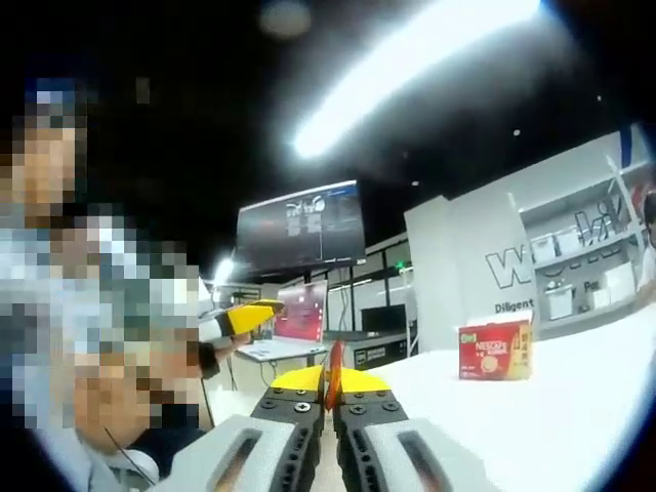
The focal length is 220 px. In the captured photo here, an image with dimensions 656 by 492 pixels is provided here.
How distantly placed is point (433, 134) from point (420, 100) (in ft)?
1.524

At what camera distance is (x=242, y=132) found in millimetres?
1789

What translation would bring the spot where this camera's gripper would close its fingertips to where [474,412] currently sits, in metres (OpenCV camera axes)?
(0.283, 0.244, 0.164)

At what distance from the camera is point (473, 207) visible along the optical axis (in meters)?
2.460

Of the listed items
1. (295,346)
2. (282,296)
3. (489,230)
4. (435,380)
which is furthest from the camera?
(489,230)

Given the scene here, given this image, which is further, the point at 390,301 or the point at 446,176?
the point at 390,301

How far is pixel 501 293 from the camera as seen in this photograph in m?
2.044

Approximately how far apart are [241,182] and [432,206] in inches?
104.17

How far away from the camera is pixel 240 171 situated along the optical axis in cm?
232.9

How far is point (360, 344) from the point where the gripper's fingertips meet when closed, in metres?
2.345

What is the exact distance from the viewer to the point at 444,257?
2.575m

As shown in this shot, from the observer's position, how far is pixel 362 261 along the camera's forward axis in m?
0.764

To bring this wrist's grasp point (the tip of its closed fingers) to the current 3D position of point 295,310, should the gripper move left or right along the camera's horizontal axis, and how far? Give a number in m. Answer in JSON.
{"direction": "left", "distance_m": 0.151}

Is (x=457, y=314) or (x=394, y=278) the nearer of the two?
(x=457, y=314)

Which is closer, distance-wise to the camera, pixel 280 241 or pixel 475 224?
pixel 280 241

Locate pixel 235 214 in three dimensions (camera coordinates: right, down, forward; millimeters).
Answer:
(-1497, -808, 3162)

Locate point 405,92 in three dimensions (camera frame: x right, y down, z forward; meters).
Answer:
(0.682, -1.556, 1.403)

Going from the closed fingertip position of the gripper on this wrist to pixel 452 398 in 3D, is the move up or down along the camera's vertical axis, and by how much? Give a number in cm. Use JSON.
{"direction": "down", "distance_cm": 27.4}

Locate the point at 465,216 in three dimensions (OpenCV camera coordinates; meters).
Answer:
(1.897, -0.679, 2.544)

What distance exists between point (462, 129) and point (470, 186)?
3.358 ft

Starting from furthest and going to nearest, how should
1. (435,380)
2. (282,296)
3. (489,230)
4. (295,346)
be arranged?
(489,230), (282,296), (295,346), (435,380)

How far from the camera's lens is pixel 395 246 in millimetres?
4111

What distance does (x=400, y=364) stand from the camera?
2.976 feet

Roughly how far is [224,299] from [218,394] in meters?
5.367

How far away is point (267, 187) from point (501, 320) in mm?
2822

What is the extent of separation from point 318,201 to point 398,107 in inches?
62.00

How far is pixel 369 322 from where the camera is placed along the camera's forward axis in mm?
3721
